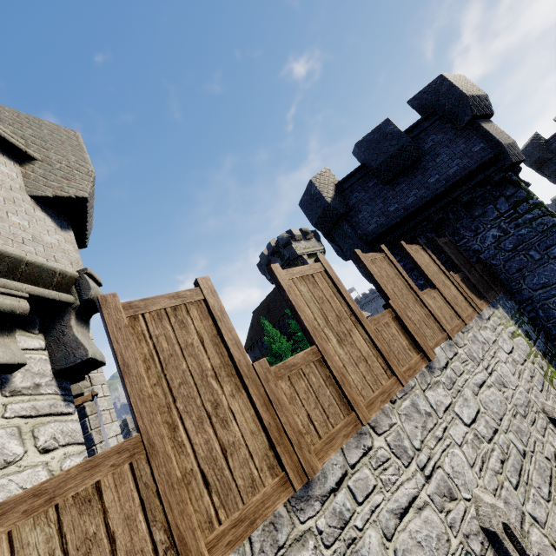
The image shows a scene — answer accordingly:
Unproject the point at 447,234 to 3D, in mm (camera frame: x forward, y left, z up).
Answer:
(8445, -5160, 1306)

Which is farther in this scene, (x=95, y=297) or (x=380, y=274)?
(x=380, y=274)

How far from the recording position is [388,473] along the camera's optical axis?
294cm

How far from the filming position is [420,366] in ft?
13.7

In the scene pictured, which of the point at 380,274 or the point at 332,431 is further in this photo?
the point at 380,274

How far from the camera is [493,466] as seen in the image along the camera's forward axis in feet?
12.4

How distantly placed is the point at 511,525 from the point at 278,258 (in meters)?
35.2

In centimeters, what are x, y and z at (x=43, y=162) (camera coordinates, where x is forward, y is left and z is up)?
(458, 387, 191)

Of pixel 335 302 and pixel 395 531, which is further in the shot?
pixel 335 302

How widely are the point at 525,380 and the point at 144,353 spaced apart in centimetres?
715

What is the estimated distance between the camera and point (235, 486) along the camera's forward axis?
2207 mm

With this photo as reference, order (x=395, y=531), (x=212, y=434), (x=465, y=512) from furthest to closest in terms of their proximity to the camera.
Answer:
(x=465, y=512) > (x=395, y=531) > (x=212, y=434)

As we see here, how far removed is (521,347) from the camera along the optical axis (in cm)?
651

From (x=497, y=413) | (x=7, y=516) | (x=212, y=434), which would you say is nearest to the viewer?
(x=7, y=516)

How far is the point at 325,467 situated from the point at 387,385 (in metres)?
1.45

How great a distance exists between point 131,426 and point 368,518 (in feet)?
261

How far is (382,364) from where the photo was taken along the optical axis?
3.83 meters

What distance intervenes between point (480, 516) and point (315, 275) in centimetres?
343

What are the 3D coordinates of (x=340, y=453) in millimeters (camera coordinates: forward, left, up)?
(2803, -635, -1774)

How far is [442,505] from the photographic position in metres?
3.04

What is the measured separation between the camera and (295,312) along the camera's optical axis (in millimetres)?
3561

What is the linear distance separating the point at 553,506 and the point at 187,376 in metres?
5.44

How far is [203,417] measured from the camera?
2361 mm
